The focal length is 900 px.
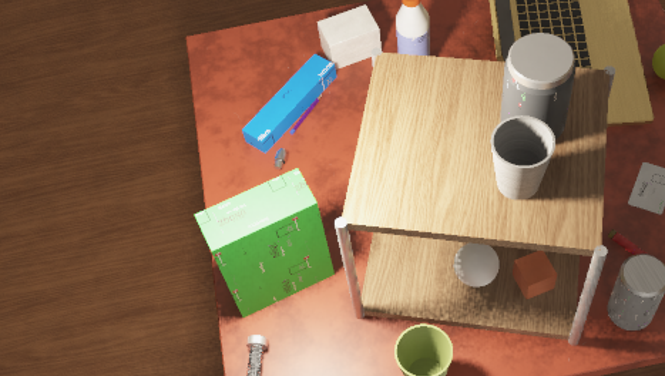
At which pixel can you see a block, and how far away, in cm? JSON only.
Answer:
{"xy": [534, 274], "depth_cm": 129.0}

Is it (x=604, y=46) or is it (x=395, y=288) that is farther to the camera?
(x=604, y=46)

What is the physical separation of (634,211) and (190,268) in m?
1.292

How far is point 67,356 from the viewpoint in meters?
2.264

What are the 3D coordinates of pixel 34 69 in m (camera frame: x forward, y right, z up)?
(2.792, -0.900, 0.359)

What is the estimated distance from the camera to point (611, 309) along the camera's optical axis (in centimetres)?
128.4

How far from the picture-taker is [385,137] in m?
1.185

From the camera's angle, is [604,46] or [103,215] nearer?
[604,46]

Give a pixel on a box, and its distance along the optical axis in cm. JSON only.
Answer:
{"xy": [349, 36], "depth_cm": 156.6}

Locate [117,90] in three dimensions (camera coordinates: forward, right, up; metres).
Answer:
(2.711, -0.634, 0.287)

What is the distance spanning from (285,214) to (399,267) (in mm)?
246

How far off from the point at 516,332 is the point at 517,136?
1.148 ft

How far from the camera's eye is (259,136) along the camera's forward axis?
1509 millimetres

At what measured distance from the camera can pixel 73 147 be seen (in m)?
2.615

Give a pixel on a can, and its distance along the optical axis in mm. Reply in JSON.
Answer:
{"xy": [638, 291], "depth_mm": 1193}

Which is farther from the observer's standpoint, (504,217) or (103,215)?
(103,215)

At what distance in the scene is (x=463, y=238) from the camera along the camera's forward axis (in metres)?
1.099

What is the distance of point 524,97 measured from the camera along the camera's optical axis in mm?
1070

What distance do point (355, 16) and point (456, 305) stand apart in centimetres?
55.9

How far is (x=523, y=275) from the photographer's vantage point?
4.235ft
